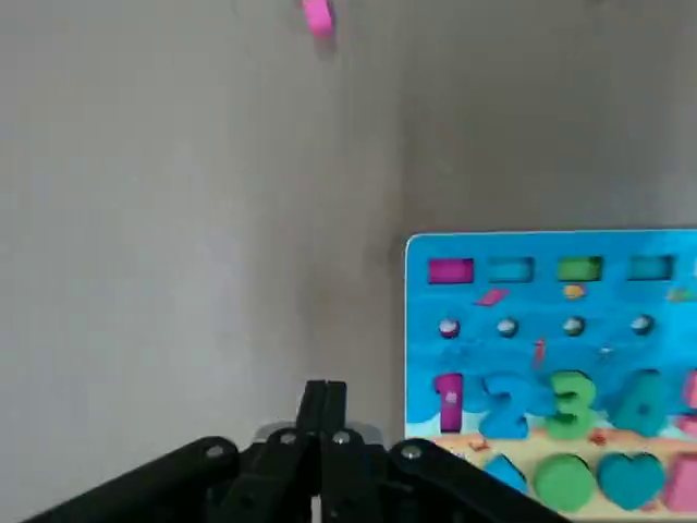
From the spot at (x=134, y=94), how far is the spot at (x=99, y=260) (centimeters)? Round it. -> 9 cm
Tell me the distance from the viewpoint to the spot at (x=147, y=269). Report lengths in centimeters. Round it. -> 24 cm
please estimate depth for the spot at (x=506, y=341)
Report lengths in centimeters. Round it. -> 24 cm
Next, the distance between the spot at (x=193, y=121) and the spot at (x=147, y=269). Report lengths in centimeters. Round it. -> 9 cm
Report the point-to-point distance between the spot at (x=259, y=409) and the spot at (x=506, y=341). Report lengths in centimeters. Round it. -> 15 cm
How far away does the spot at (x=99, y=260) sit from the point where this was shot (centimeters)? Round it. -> 24 cm
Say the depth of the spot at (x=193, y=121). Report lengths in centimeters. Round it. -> 22 cm
